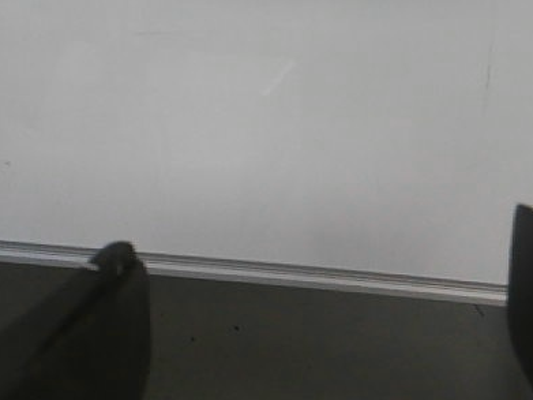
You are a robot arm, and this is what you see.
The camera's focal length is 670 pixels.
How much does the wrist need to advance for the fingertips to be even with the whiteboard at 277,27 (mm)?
227 mm from the fingertips.

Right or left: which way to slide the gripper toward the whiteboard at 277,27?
Should be left.

